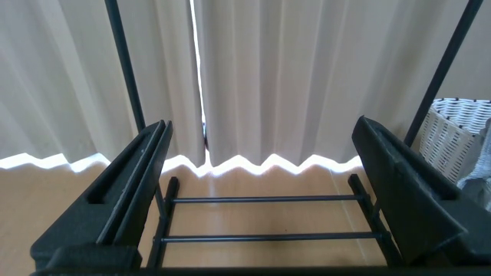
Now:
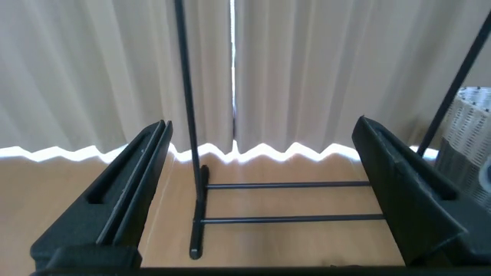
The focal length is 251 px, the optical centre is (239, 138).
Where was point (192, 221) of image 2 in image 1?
[152, 240]
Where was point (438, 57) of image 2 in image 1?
[417, 65]
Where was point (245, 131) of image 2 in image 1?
[217, 141]
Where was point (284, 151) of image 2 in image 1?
[260, 164]
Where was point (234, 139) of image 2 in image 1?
[207, 151]
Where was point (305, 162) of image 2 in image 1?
[283, 175]
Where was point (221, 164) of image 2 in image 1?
[193, 177]
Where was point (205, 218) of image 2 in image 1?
[167, 236]
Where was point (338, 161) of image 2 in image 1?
[318, 174]
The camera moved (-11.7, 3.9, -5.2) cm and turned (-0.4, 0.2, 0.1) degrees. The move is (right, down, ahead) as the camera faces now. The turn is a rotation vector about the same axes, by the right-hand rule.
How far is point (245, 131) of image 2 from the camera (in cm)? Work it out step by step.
Match in image 1: (217, 141)
Lens distortion: small
Without the rotation = (217, 141) rotated by (0.4, -0.2, -0.1) degrees = (216, 139)
Shift in x = 216 − 245 = -29 px
Pixels from centre = 216 − 239 = -23 px
Depth = (focal length × move right − pixels from centre × move ahead) / shift = (251 × (-11.7) − (-23) × (-5.2)) / (-29) = (-2936.7 − 119.6) / (-29) = -3056.3 / (-29) = 105.4 cm
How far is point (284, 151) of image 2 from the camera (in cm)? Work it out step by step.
Match in image 1: (260, 164)
Lens distortion: small
Without the rotation = (260, 164) rotated by (0.4, -0.2, -0.1) degrees = (259, 162)
Shift in x = 259 − 284 = -25 px
Pixels from centre = 259 − 239 = 20 px
Depth = (focal length × move right − pixels from centre × move ahead) / shift = (251 × (-11.7) − 20 × (-5.2)) / (-25) = (-2936.7 − (-104)) / (-25) = -2832.7 / (-25) = 113.3 cm
